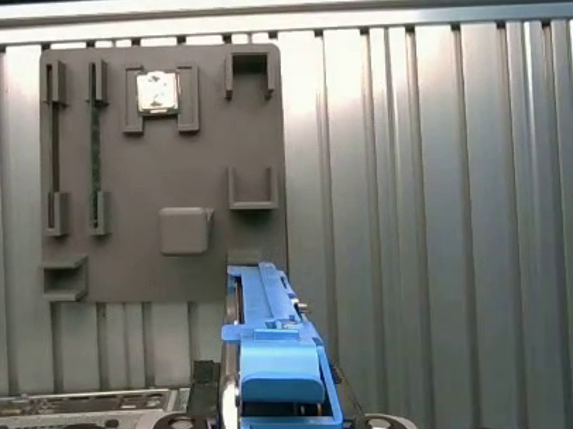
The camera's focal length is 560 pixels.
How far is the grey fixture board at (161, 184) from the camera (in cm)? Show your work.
Actual span: about 21.8 cm
Edge pixels: (160, 46), (163, 302)
Span in pixels = sqrt((163 - 160)^2 + (302 - 46)^2) = 256 px
Distance = focal length * actual span / span in pixels = 560 * 21.8 / 256 = 47.7 cm
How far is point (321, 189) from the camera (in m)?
0.482
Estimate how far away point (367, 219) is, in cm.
48.1
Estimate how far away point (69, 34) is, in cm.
48.7
